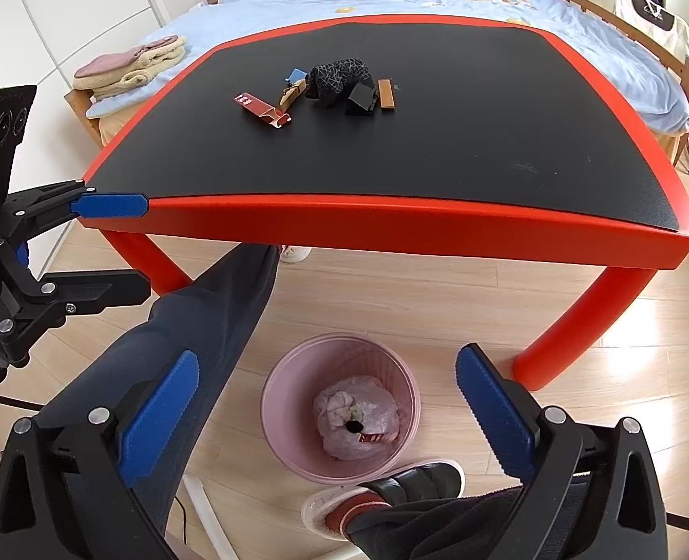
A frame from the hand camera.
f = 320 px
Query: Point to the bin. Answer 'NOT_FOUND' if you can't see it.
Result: (279, 391)
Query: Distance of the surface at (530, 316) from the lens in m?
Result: 0.601
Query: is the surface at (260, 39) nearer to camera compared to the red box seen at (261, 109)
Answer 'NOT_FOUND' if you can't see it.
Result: nope
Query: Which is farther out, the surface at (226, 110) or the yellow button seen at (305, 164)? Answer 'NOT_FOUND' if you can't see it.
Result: NOT_FOUND
